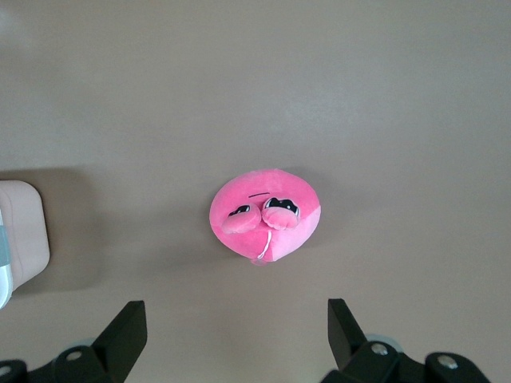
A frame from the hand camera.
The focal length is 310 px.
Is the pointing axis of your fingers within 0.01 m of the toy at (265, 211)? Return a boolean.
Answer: false
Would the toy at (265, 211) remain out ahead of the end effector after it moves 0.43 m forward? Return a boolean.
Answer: false
